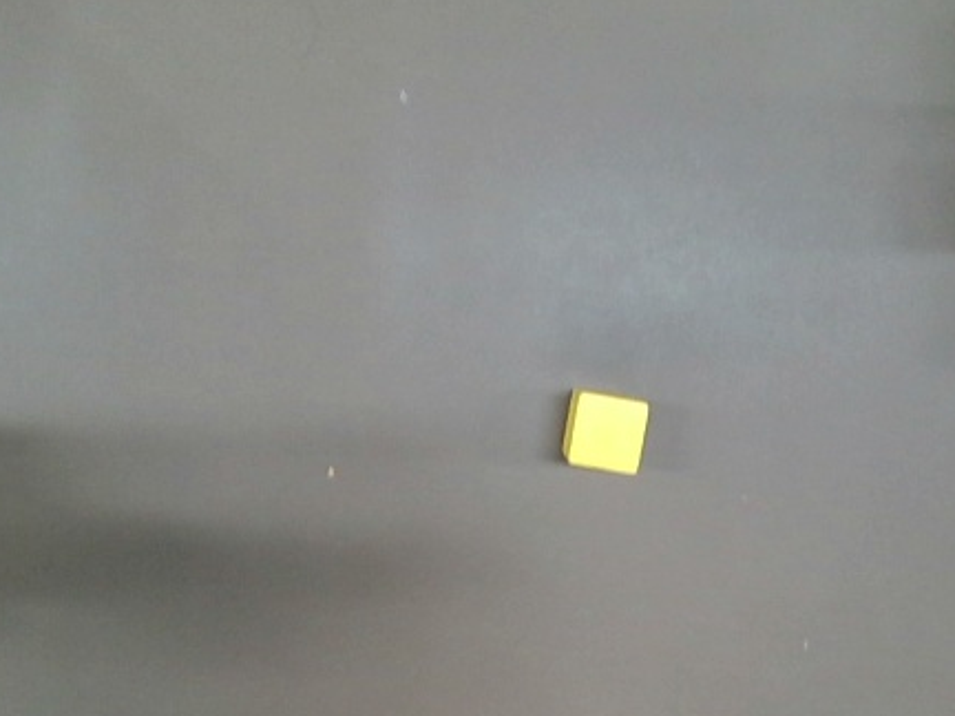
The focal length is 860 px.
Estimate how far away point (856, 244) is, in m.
0.620
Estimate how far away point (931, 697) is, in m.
0.671
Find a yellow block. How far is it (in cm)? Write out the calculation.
Pixel: (604, 432)
Edges: (566, 425), (644, 439)
Span in the image = √((644 - 566)² + (439 - 425)²) = 79 px
Actual span ≈ 5.5 cm
Distance from the camera = focal length · actual span / span in the image = 860 · 5.5 / 79 = 59.9 cm
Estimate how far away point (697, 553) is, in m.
0.650
